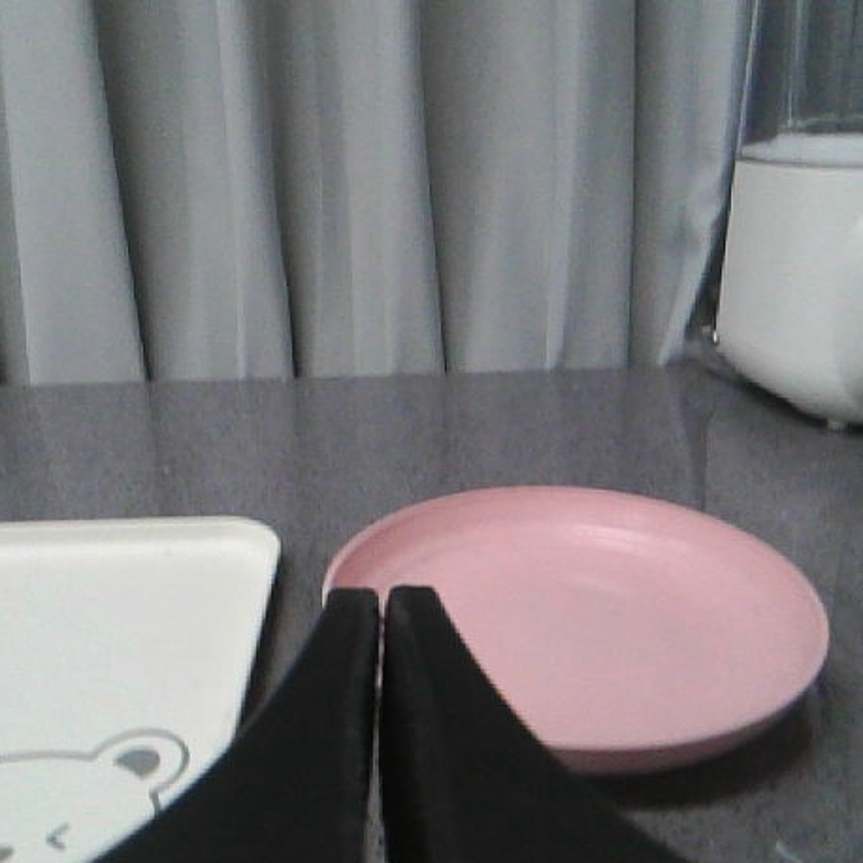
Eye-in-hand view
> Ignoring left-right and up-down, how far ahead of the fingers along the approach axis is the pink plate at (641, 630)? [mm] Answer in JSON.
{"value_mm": 234}
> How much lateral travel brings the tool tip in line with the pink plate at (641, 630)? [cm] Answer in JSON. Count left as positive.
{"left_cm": -11.1}
